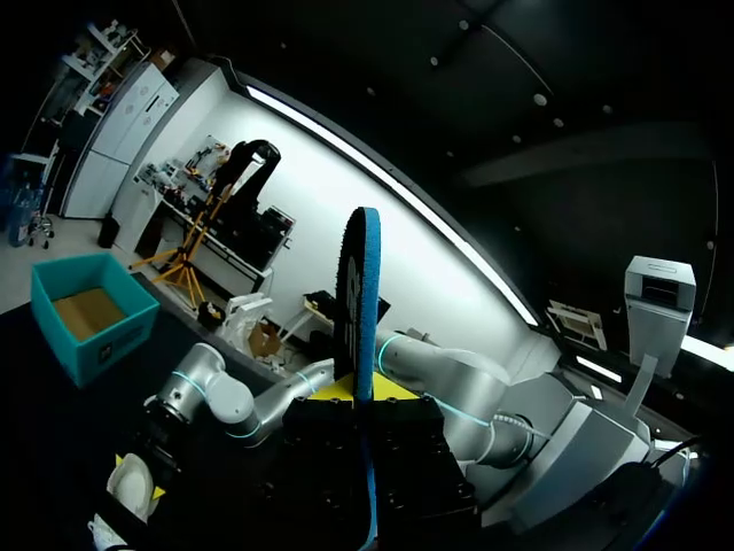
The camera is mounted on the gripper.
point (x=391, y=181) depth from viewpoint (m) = 2.84
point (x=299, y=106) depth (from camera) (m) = 2.29
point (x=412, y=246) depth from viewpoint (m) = 3.35
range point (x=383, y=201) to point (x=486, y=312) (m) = 2.57
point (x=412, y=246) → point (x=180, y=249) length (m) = 2.98
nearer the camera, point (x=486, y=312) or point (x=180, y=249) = point (x=180, y=249)
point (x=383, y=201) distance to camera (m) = 3.17
